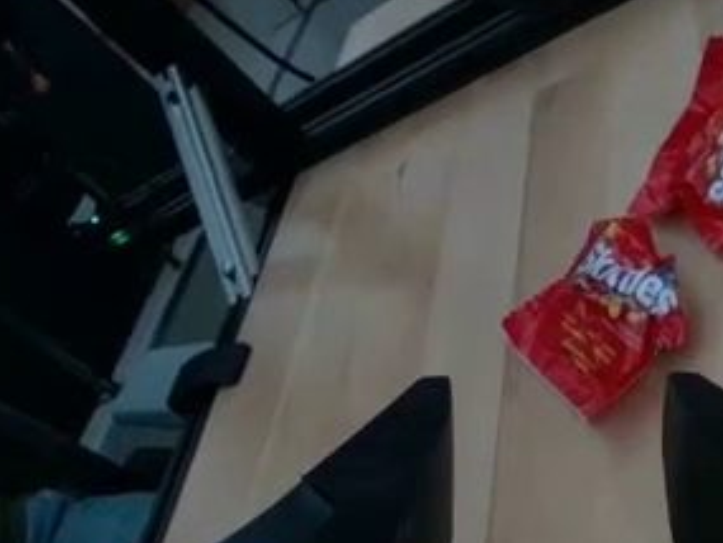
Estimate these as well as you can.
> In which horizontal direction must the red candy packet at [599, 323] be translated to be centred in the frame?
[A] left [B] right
[A] left
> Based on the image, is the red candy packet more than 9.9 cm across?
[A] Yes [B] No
[B] No
